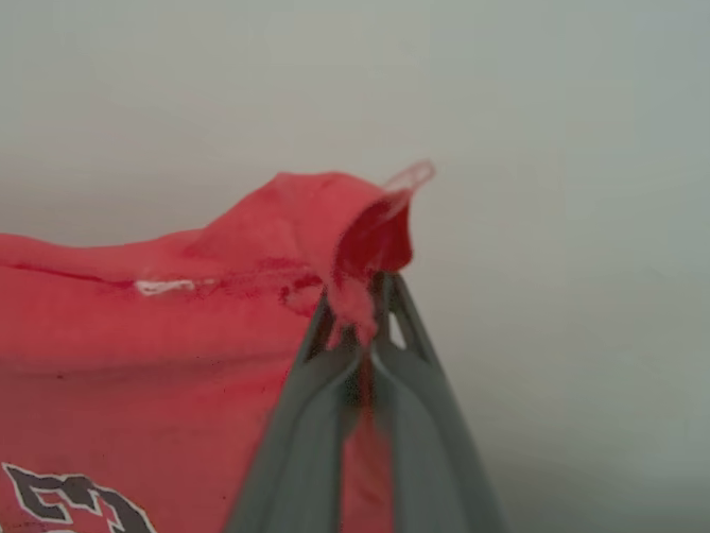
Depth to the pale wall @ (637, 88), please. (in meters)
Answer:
About 0.207 meters.
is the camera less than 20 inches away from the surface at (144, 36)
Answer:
Yes.
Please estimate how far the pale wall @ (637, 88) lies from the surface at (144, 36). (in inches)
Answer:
About 8.3 inches.
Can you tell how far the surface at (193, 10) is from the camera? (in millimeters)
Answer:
About 218 millimeters.
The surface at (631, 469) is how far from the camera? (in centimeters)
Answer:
About 36.3 centimeters.
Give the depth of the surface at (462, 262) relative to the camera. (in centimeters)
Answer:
About 27.7 centimeters.
